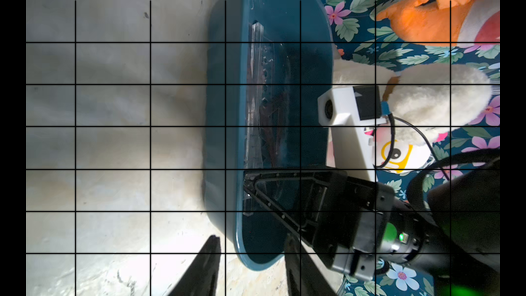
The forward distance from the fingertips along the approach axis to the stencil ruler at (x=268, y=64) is 179 mm.
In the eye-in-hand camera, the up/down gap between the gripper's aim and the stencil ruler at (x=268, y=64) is 83 mm up.
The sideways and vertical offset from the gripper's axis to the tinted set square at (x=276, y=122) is 31 mm to the right and 12 mm up.
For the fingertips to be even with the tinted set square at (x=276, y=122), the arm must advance 166 mm.
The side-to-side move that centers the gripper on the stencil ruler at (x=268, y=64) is 18 mm to the right.
